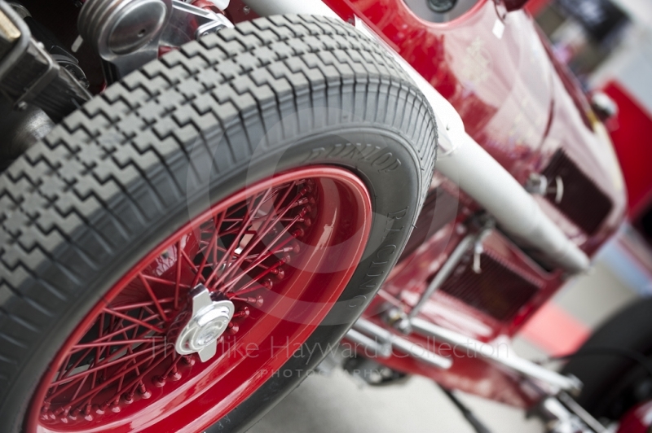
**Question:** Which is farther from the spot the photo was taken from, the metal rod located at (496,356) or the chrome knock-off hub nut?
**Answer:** the metal rod

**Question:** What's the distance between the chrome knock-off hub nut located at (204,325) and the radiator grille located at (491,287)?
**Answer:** 102 centimetres

